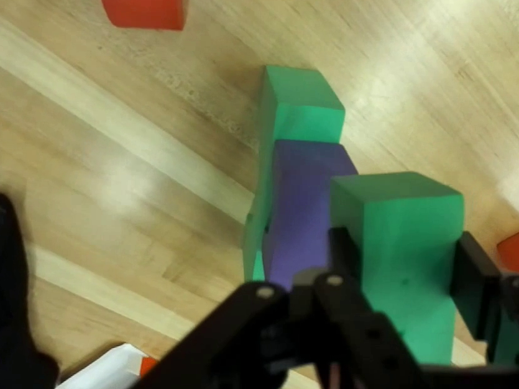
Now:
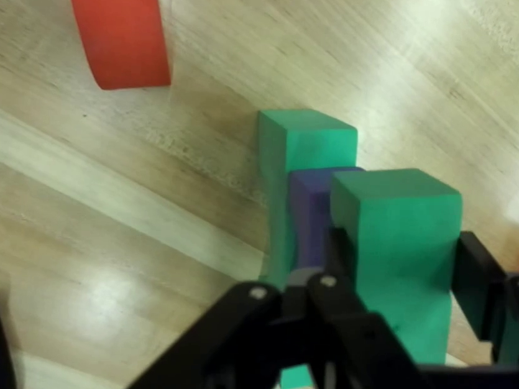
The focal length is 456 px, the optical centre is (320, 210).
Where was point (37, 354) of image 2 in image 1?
[47, 248]
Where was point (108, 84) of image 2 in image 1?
[120, 22]
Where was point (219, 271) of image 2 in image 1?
[212, 204]
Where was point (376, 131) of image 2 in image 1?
[378, 100]
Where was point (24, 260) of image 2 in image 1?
[39, 169]
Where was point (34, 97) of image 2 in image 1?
[54, 24]
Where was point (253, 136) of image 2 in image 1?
[257, 88]
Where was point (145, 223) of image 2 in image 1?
[148, 153]
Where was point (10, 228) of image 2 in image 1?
[28, 140]
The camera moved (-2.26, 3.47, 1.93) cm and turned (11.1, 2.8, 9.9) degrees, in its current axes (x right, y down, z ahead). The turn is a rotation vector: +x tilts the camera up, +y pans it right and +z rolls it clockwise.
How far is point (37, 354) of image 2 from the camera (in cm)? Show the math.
Match in image 1: (47, 248)
Lens distortion: small
Without the rotation = (47, 248) rotated by (-11.1, -2.8, -9.9) degrees = (21, 395)
Disparity in y = 395 − 354 = 41 px
Pixels from centre = 395 − 210 = 185 px
Depth = (focal length × move down − pixels from centre × move ahead) / disparity = (456 × 3.47 − 185 × 1.93) / 41 = (1582.32 − 357.05) / 41 = 1225.27 / 41 = 29.9 cm
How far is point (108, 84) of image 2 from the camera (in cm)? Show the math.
Match in image 1: (120, 22)
Lens distortion: small
Without the rotation = (120, 22) rotated by (-11.1, -2.8, -9.9) degrees = (83, 152)
Disparity in y = 152 − 84 = 68 px
Pixels from centre = 152 − 210 = -58 px
Depth = (focal length × move down − pixels from centre × move ahead) / disparity = (456 × 3.47 − (-58) × 1.93) / 68 = (1582.32 − (-111.94)) / 68 = 1694.26 / 68 = 24.9 cm
